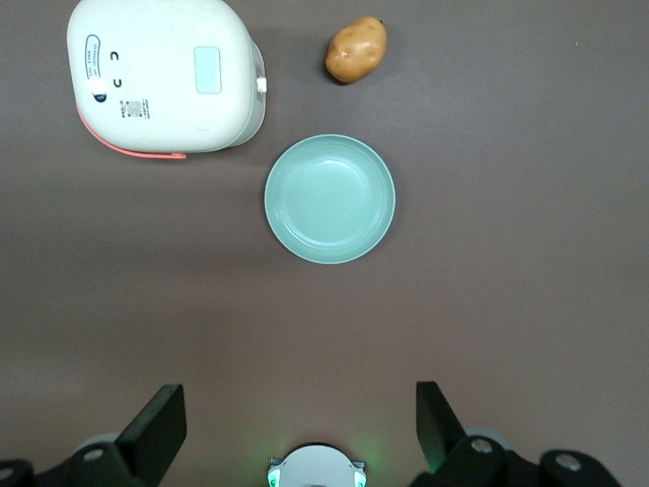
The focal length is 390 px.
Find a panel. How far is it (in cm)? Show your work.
Pixel: (207, 68)
Endpoints: (207, 46), (207, 93)
Size in the image = 93 - 46 = 47 px
Physical size: about 4.5 cm
Depth = focal length * physical size / size in the image = 390 * 4.5 / 47 = 37.3 cm
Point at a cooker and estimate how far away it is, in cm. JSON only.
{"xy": [157, 81], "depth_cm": 39.5}
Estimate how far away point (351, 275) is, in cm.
64.3
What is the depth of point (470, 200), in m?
0.612
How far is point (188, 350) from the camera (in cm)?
67.7
